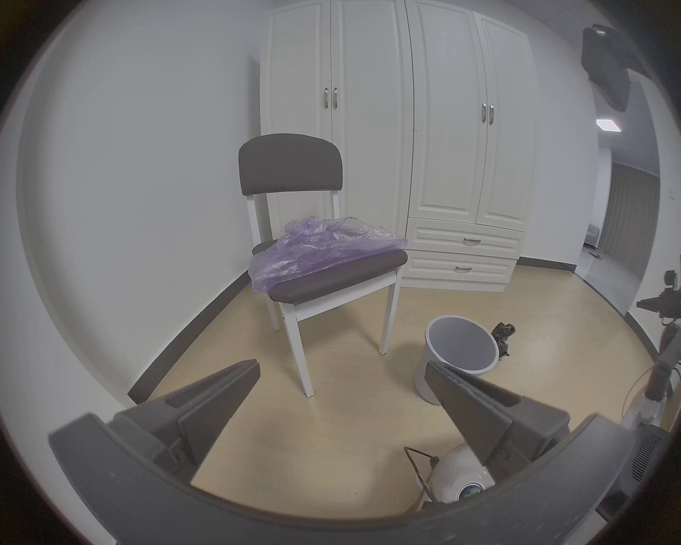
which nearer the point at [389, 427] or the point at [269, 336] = point at [389, 427]
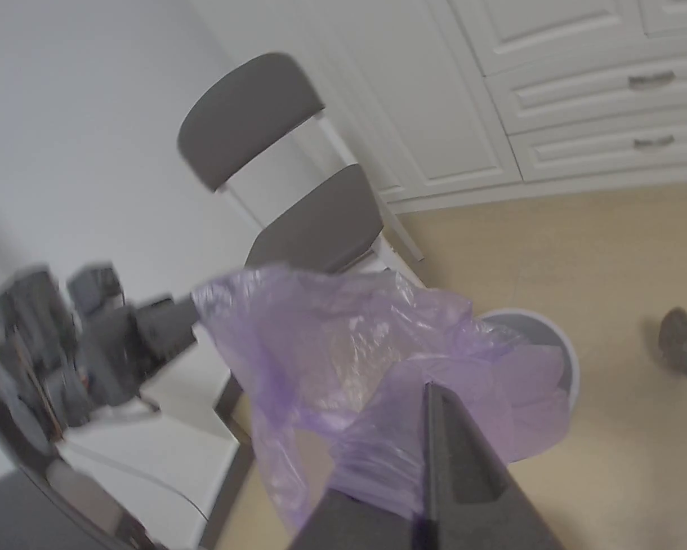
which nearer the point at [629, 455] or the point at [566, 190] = point at [629, 455]
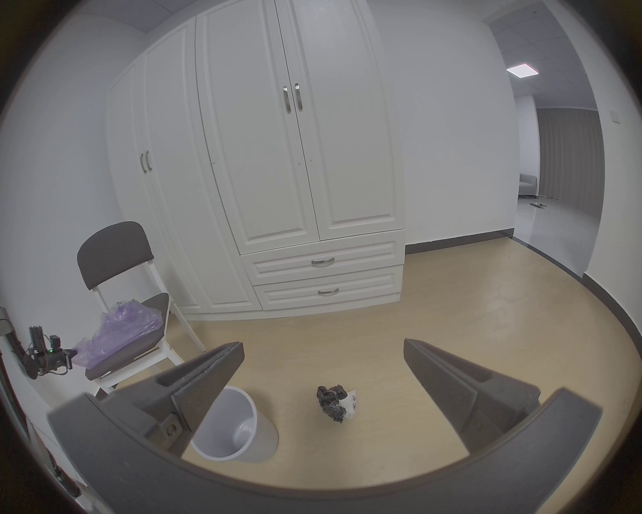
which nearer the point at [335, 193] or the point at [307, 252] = point at [335, 193]
